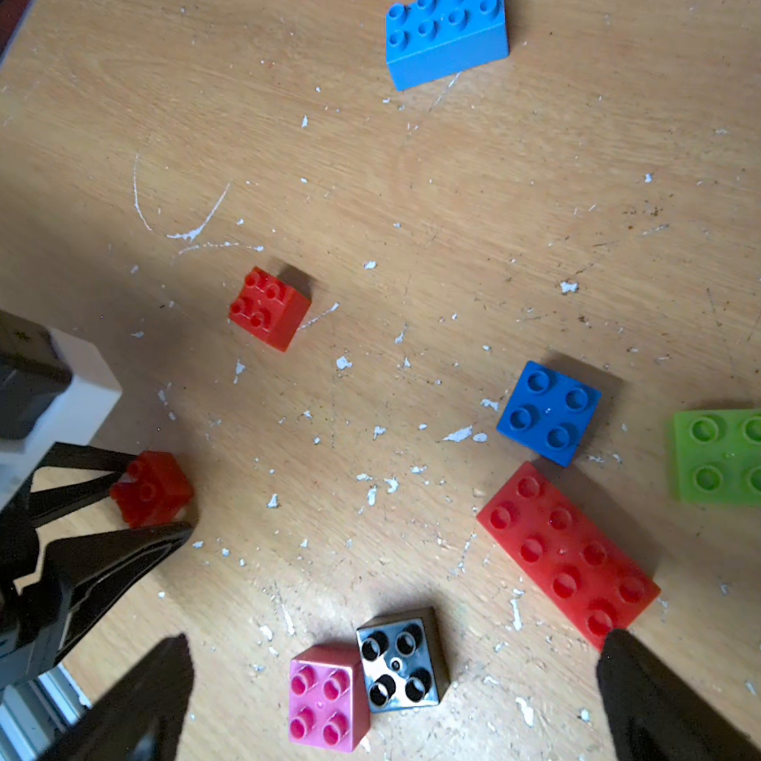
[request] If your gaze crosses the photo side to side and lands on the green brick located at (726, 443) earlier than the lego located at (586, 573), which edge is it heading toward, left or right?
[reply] Left.
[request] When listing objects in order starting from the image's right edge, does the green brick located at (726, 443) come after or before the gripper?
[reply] Before.
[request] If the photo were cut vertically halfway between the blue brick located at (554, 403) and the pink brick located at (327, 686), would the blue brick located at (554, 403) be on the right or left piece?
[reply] Right.
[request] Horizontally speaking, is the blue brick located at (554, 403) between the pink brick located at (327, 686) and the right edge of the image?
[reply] Yes.
